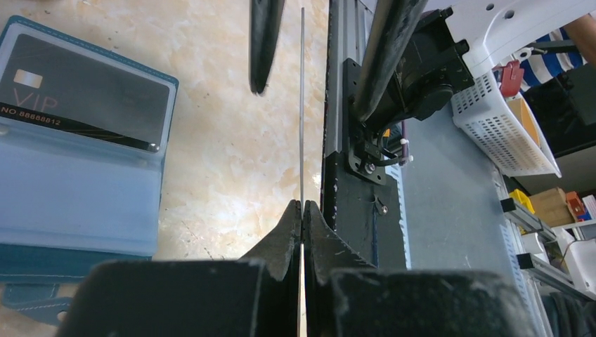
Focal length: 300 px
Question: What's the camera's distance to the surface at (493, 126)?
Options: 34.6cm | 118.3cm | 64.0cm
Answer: 64.0cm

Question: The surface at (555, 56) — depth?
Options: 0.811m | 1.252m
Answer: 1.252m

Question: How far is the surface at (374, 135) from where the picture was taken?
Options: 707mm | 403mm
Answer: 403mm

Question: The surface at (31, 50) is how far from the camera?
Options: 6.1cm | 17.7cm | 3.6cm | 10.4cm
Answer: 17.7cm

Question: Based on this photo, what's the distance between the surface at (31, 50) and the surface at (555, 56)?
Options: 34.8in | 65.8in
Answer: 65.8in

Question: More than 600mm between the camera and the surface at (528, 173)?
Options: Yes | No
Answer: Yes

